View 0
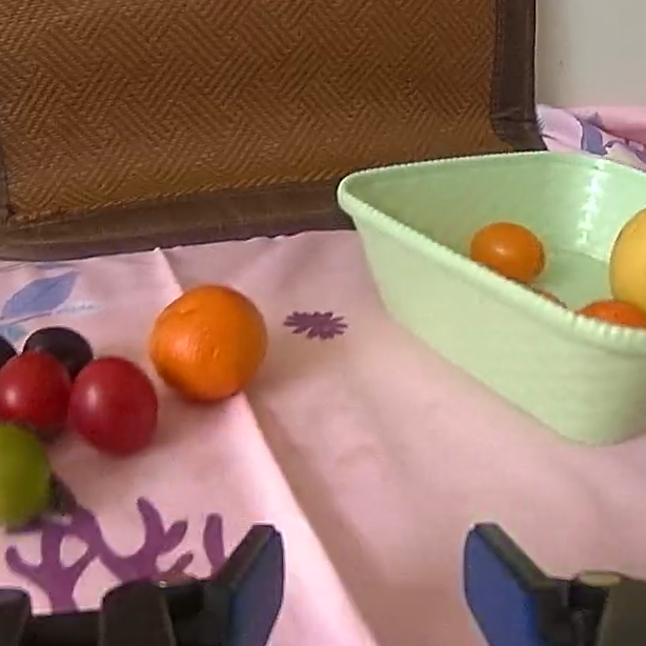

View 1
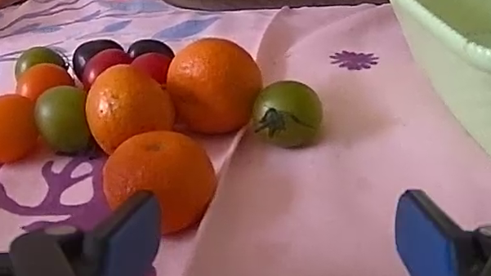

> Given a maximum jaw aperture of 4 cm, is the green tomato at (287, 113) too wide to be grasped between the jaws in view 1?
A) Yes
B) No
B
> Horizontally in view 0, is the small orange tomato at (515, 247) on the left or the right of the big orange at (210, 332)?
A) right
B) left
A
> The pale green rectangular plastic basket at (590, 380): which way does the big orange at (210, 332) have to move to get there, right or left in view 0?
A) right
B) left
A
